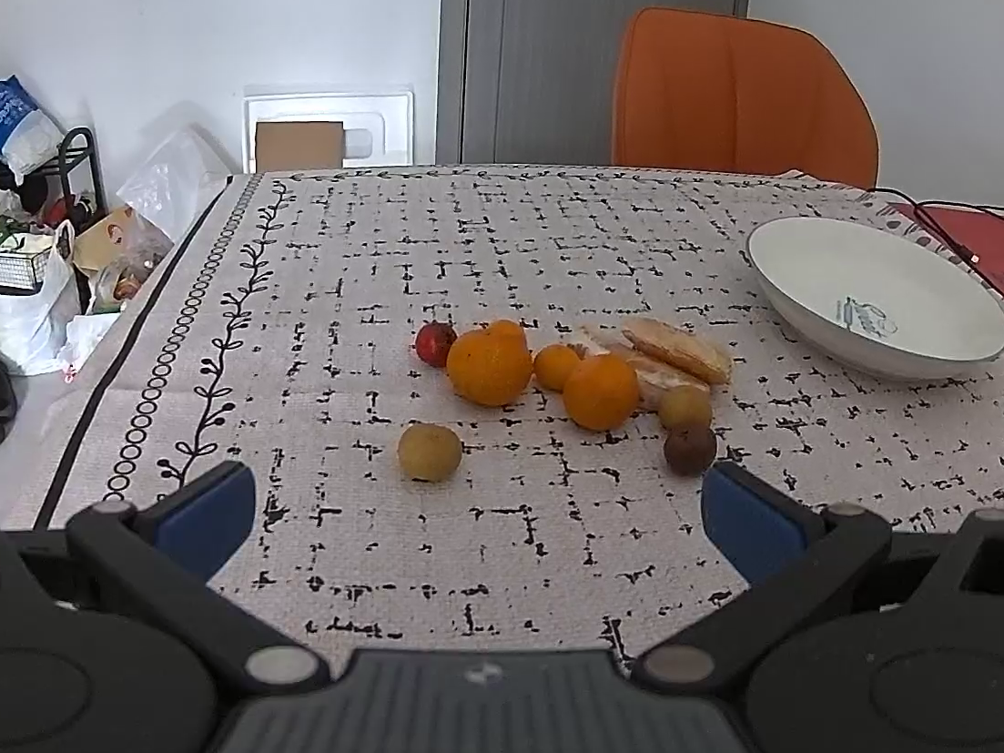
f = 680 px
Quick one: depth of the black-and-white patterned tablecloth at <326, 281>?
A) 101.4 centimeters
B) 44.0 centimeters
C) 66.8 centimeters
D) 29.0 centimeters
B
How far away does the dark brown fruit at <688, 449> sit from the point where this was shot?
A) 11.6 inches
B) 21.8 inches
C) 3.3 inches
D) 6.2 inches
A
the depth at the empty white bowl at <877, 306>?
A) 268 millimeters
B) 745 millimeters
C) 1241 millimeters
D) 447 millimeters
D
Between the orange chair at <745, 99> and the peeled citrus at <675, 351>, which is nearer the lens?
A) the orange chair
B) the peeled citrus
B
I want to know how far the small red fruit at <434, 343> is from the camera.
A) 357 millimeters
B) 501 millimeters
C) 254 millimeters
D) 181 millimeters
A
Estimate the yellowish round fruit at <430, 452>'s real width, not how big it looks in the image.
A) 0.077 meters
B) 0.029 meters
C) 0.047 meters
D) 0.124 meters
B
